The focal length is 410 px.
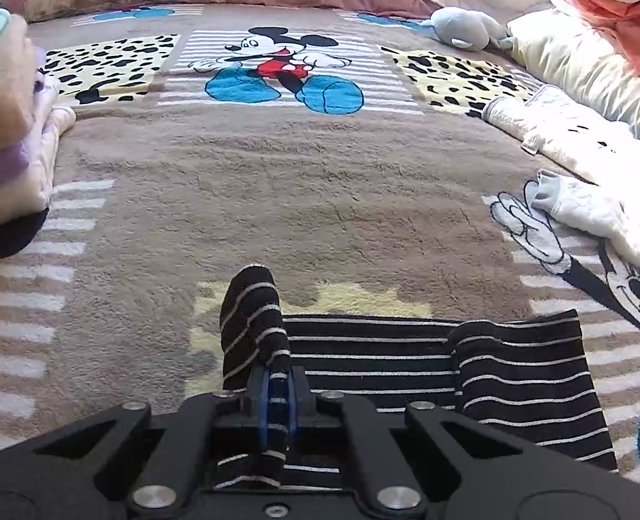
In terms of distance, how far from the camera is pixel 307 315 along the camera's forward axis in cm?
21.8

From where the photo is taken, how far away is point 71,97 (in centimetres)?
40.6

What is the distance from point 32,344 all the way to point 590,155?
542 mm

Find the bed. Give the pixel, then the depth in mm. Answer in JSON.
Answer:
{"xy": [275, 189], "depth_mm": 303}

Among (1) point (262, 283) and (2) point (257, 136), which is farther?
(2) point (257, 136)

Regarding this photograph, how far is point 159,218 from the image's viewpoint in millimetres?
266

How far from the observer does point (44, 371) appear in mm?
174

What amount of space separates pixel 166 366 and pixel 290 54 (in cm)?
50.3

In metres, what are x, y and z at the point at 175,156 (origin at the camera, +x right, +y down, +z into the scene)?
(-0.118, -0.087, 0.321)

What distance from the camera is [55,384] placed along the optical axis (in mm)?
171

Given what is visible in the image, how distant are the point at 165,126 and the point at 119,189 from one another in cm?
10.6

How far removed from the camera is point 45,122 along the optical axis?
29.2 centimetres

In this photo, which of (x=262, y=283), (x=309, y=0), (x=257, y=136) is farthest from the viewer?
(x=309, y=0)

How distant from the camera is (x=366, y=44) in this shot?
0.638 meters

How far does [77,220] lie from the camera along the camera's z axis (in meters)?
0.255

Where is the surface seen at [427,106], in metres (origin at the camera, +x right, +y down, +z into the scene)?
(0.132, -0.183, 0.461)

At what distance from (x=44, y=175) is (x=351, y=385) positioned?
269 millimetres

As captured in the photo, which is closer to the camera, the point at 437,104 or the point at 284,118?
the point at 284,118
